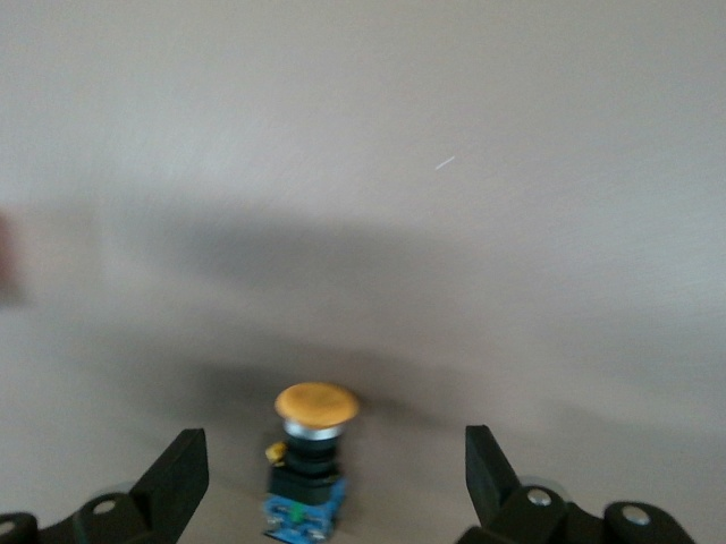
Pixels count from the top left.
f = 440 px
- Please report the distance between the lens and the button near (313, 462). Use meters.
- 0.220 meters
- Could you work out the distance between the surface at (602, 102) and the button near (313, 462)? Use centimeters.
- 22.1 centimeters
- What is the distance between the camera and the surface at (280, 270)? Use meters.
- 0.243 meters
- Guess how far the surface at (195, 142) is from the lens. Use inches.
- 9.8 inches
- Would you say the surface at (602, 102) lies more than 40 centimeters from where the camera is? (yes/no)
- no
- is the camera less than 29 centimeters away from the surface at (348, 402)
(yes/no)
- yes
